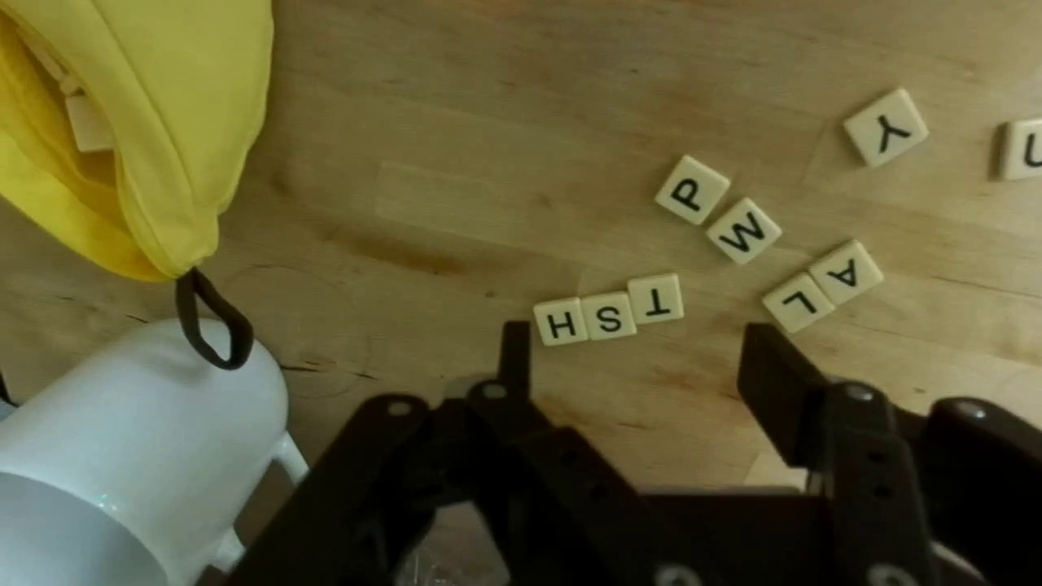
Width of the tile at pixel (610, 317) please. about 1.8 centimeters
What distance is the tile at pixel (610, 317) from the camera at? about 23.3 centimeters
